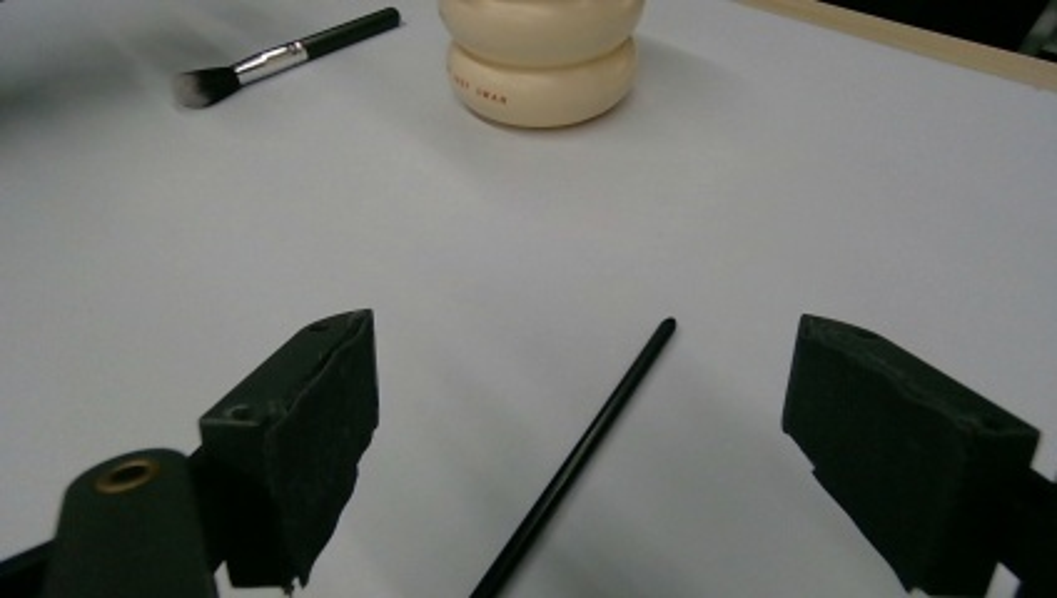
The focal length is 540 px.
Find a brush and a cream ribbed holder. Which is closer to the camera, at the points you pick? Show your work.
Brush: pixel (203, 85), depth ≈ 31.3 cm
Cream ribbed holder: pixel (542, 53), depth ≈ 24.6 cm
Compare the depths: 24.6 < 31.3
Answer: cream ribbed holder
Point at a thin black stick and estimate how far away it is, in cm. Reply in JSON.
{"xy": [534, 522], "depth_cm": 15.3}
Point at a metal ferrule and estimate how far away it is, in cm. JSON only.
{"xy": [285, 56], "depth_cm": 34.2}
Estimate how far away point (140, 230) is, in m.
0.247
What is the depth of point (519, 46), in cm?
24.4
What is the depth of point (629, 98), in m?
0.300
